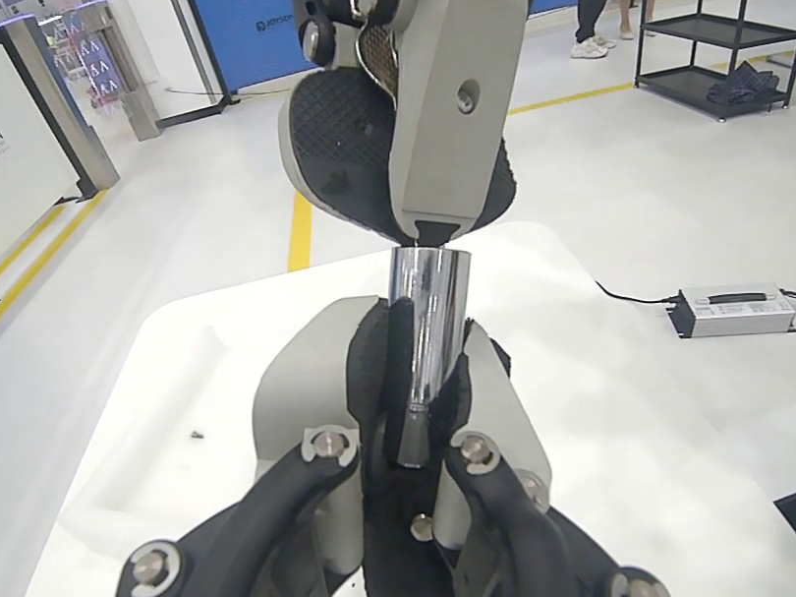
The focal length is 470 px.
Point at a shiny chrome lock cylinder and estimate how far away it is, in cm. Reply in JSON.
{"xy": [432, 294], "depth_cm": 10.2}
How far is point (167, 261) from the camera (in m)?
2.335
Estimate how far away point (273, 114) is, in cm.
408.7
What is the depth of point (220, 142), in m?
3.809
